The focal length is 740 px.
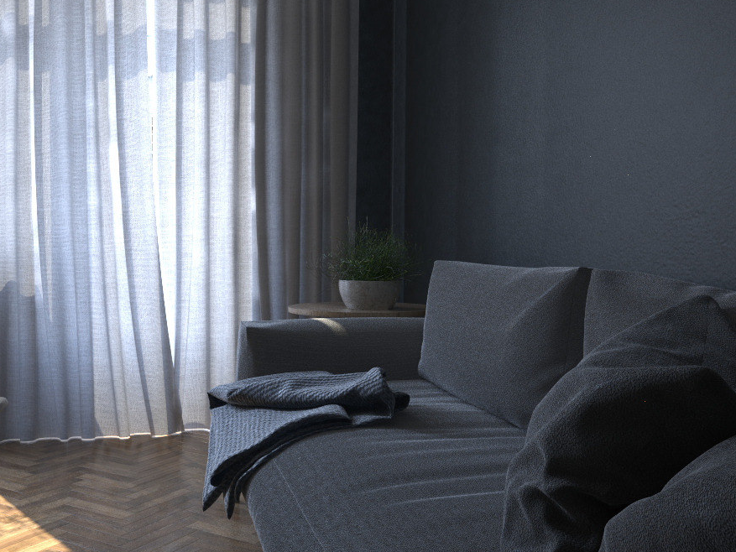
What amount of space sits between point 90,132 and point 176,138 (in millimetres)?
365

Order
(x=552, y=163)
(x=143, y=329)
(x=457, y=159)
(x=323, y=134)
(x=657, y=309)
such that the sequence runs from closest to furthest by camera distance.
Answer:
(x=657, y=309) → (x=552, y=163) → (x=457, y=159) → (x=143, y=329) → (x=323, y=134)

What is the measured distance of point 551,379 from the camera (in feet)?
5.31

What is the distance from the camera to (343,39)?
350 centimetres

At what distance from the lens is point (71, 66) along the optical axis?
3178mm

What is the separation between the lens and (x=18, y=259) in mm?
3153

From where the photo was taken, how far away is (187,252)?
3332 mm

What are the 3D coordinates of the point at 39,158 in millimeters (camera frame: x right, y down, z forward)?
(-1395, -496, 3148)

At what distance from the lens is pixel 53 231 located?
317cm

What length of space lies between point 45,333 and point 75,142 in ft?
2.74

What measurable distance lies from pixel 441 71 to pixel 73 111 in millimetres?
1581

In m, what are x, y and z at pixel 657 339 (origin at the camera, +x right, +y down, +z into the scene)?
(0.41, 0.09, 1.06)

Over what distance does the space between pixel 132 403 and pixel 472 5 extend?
221 cm

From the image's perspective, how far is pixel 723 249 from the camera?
158 centimetres

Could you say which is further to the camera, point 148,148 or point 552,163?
point 148,148

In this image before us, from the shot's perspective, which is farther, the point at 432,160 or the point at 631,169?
the point at 432,160

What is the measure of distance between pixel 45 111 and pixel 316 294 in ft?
4.64

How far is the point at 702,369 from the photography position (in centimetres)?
72

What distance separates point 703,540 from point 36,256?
3144 millimetres

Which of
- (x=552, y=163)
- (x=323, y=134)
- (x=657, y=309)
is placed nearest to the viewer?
(x=657, y=309)

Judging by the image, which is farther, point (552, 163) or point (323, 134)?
point (323, 134)

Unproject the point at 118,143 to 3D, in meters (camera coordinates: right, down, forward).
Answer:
(-1.08, -0.57, 3.22)

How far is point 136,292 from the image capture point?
3.24 metres
